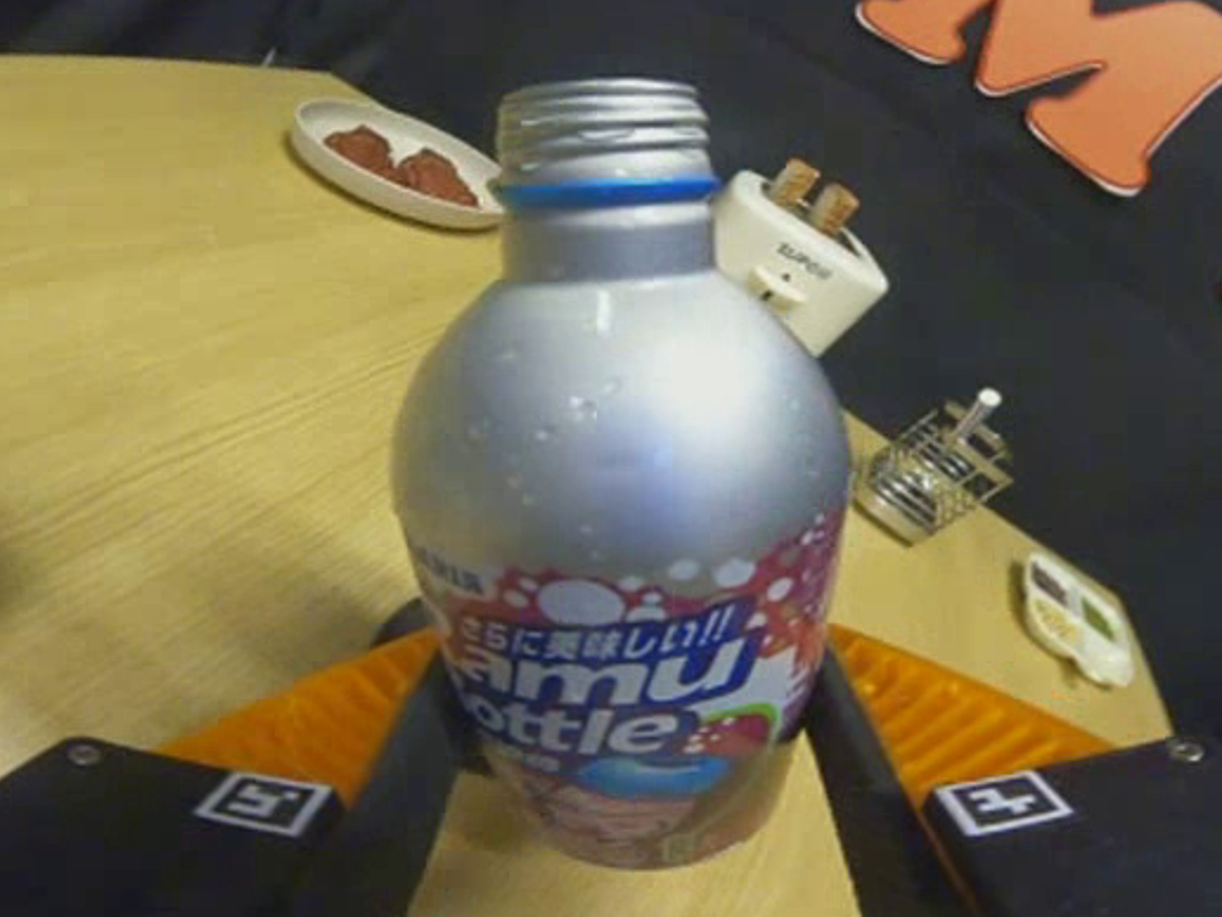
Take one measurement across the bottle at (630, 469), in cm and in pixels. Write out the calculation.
True span ≈ 5.9 cm
Endpoints: (408, 543), (835, 401)
Span in the image = √((835 - 408)² + (543 - 401)²) = 450 px
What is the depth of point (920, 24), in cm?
61.5
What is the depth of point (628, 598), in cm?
8.7
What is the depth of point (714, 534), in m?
0.087
